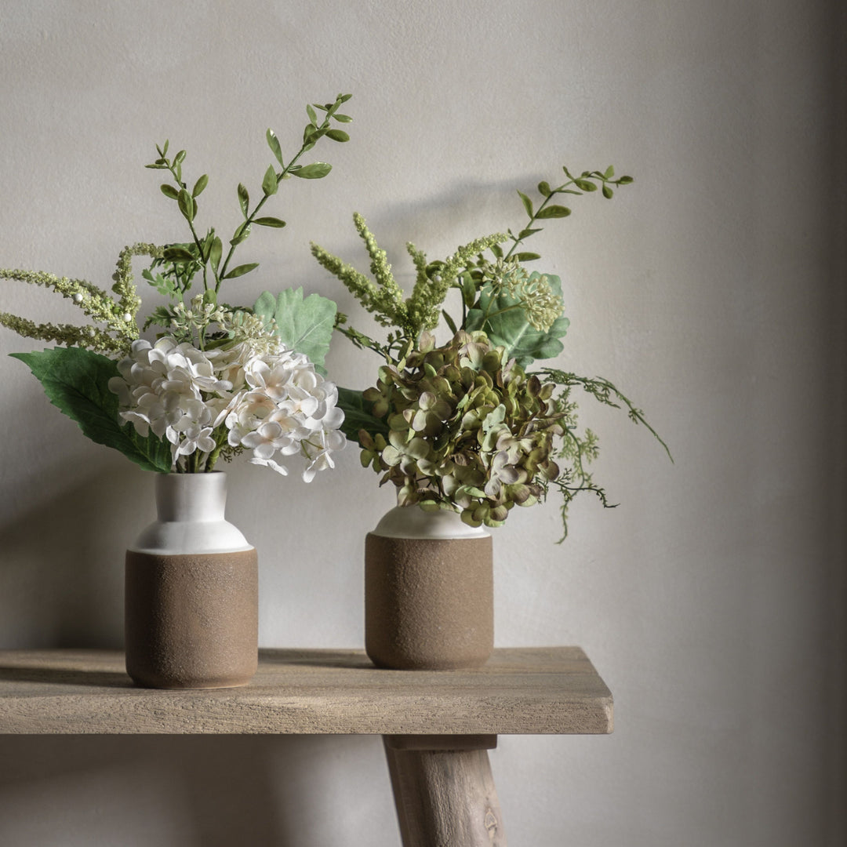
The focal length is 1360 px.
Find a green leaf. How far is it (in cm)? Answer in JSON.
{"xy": [94, 401], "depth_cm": 112.7}
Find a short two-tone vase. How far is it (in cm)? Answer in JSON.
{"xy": [191, 591], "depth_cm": 109.9}
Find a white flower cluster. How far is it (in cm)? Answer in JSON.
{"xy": [230, 401], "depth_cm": 107.5}
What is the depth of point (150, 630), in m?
1.103
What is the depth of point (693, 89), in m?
1.312
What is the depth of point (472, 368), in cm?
113.4
